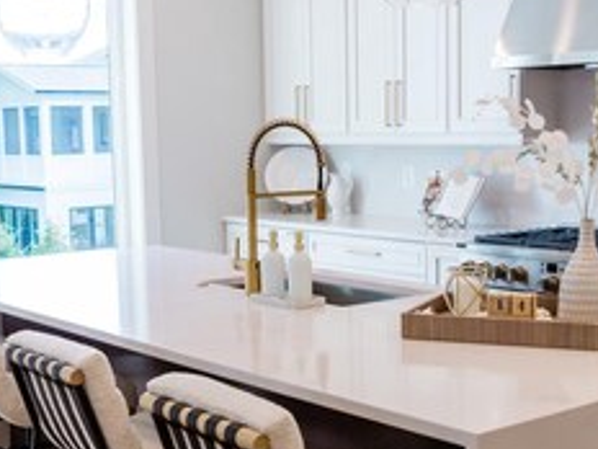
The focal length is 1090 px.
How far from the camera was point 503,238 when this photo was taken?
451 cm

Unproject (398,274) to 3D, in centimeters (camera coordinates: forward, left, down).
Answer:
(510, -46, 24)

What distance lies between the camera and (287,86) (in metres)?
6.10

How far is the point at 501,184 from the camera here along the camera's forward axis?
5338 millimetres

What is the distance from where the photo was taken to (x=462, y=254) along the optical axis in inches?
187

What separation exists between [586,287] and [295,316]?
782 mm

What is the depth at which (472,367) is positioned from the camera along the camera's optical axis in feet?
7.48

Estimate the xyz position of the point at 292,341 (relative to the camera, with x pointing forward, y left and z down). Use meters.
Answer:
(2.58, 0.02, 0.28)

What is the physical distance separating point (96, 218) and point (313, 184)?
121 centimetres

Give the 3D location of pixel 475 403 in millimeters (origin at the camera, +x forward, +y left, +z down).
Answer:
(1988, -323, 328)

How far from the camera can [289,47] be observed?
605 centimetres

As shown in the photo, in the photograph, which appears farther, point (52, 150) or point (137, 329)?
point (52, 150)

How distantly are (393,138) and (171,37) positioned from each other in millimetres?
1356

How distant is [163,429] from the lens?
2121 mm

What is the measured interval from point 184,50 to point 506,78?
6.19 feet

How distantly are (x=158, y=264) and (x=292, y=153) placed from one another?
2363 millimetres

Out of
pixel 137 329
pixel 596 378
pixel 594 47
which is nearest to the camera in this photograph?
pixel 596 378

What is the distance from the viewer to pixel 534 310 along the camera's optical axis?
8.47ft

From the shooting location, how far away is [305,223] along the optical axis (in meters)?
5.76

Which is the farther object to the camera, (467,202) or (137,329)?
(467,202)

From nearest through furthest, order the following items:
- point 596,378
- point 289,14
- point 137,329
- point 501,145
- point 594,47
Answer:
point 596,378 < point 137,329 < point 594,47 < point 501,145 < point 289,14

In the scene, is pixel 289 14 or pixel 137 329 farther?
pixel 289 14

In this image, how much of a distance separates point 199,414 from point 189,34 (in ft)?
13.9
